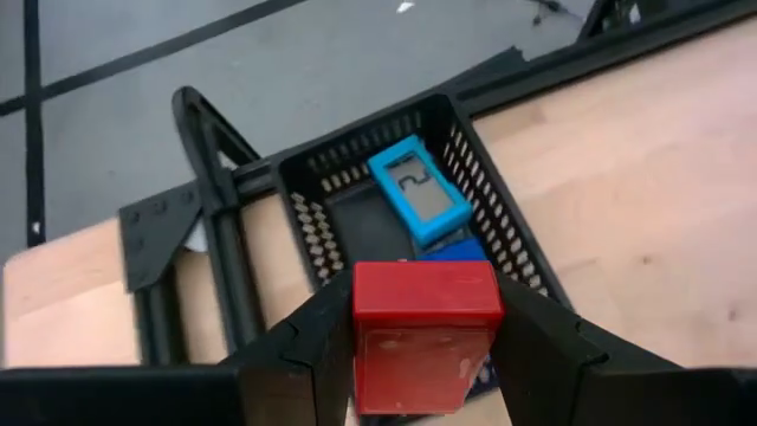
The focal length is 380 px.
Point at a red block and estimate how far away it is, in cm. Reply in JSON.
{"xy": [427, 303], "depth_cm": 8.4}
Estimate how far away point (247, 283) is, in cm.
23.3
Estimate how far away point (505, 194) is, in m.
0.19
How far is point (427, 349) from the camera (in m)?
0.09
